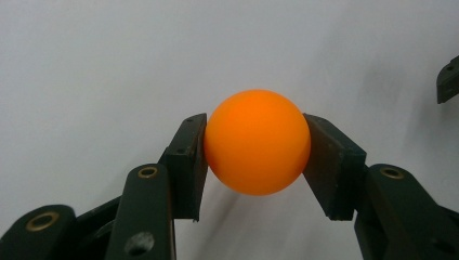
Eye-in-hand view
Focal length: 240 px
Query: How far into the scene is the orange ball, counting from the camera?
Result: Roughly 3.2 in
Query: Before I do anything, I need to know how wide the orange ball is.
Result: Roughly 1.6 in
